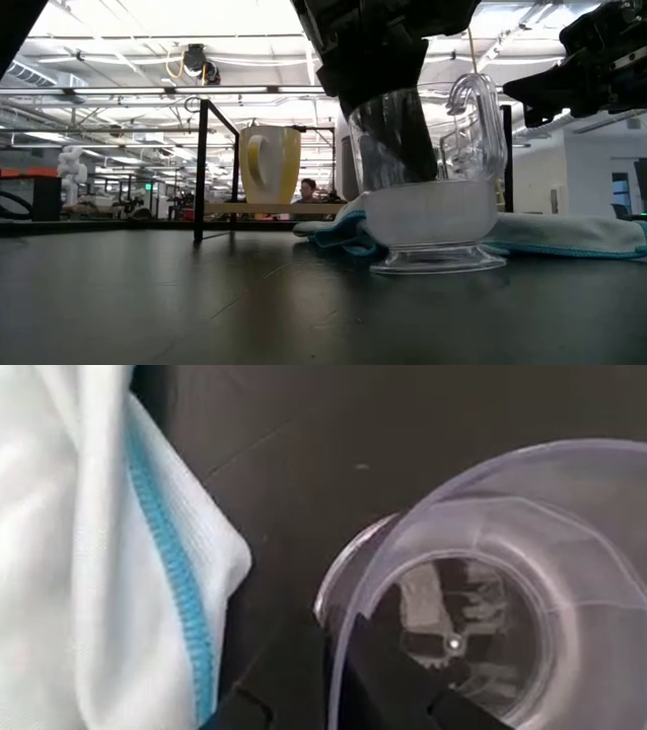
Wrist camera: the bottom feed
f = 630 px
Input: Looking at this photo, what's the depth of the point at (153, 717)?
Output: 12.6 centimeters.
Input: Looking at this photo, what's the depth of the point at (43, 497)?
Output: 14.3 centimeters.
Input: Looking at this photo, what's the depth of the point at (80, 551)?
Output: 12.9 centimeters.
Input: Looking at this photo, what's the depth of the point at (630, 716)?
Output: 13.7 centimeters.
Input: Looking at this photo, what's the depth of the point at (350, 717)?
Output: 8.3 centimeters.
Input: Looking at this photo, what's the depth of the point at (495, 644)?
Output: 14.3 centimeters.
